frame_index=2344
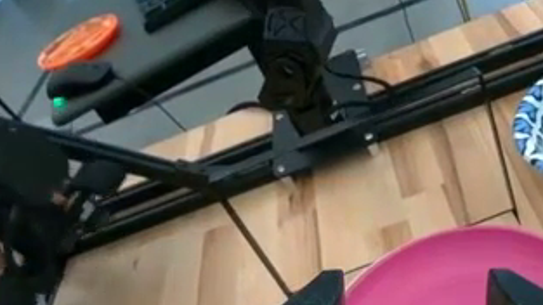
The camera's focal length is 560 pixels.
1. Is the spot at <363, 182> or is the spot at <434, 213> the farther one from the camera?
The spot at <363, 182>.
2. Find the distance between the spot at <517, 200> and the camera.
49.0 centimetres.
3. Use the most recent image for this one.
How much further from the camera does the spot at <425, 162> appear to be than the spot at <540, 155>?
11.9 centimetres.
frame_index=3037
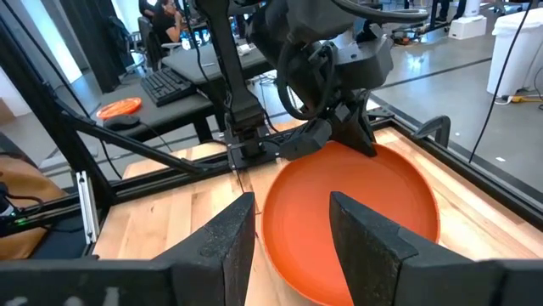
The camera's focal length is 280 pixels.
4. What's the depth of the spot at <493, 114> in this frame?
221.0 centimetres.
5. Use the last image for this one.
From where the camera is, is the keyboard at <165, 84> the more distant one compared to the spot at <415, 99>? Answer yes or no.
No.
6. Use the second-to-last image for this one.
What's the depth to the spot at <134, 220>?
71.9 centimetres.
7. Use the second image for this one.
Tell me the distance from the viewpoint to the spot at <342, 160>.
37.0 centimetres.
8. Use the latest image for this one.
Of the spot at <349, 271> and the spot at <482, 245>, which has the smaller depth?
The spot at <349, 271>.
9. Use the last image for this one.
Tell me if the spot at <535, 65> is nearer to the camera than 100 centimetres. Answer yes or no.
No.
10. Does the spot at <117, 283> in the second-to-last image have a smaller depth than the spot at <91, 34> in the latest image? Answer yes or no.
Yes.
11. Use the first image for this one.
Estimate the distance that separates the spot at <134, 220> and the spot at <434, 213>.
37.7 centimetres.
